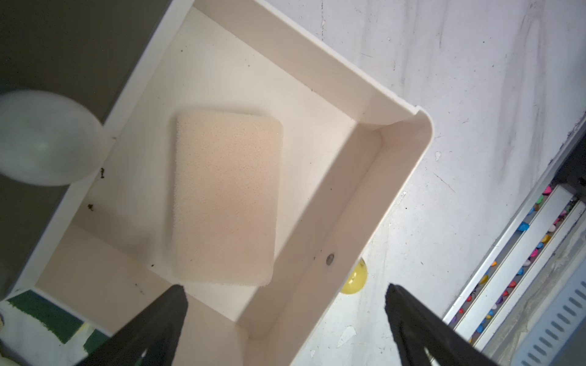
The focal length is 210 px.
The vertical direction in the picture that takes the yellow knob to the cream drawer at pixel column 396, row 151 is up.
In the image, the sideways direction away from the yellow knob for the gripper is left.
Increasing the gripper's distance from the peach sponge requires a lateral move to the right.
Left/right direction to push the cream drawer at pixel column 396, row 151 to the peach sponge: left.
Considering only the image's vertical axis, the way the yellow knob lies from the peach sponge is down.
